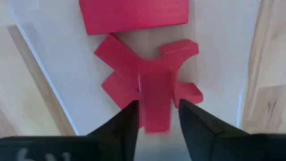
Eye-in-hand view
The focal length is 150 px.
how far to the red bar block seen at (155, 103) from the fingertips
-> 0.3 cm
